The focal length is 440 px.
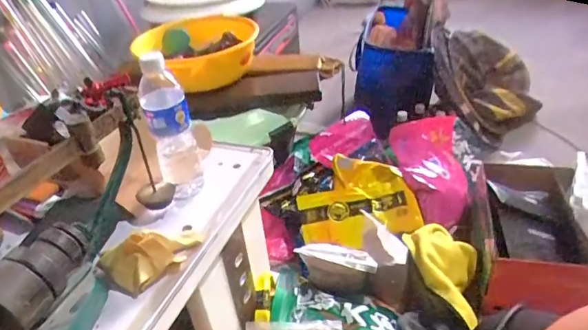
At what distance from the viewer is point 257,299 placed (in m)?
0.825

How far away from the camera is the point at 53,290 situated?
1.474ft

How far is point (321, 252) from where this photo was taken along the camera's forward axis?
0.887m

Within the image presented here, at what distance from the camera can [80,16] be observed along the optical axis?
1239 mm

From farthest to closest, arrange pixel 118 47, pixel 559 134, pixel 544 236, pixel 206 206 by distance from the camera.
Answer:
1. pixel 559 134
2. pixel 118 47
3. pixel 544 236
4. pixel 206 206

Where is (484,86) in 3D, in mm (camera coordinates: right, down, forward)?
(629, -258, 1460)

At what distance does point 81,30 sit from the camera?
1212 millimetres

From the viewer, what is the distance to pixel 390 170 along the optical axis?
3.533 feet

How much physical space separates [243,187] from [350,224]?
0.377m

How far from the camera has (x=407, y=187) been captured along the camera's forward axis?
105.6 cm

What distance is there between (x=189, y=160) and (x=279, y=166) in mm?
406

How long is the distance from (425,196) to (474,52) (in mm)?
568

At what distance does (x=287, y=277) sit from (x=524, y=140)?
1006mm

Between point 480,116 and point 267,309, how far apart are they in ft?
2.854

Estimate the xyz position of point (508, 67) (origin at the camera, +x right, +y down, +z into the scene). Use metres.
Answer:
(0.750, -0.341, 1.545)

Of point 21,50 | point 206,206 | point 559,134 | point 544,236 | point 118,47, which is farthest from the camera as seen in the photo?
point 559,134

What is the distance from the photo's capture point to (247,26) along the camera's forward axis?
3.354 ft

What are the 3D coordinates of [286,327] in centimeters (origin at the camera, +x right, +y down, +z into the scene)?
(-1.3, 27.7, 75.3)

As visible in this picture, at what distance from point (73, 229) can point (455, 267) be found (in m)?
0.722

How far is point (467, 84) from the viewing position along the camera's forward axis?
57.90 inches

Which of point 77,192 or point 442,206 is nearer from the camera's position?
point 77,192

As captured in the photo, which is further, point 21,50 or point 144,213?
point 21,50

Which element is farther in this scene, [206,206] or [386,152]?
[386,152]
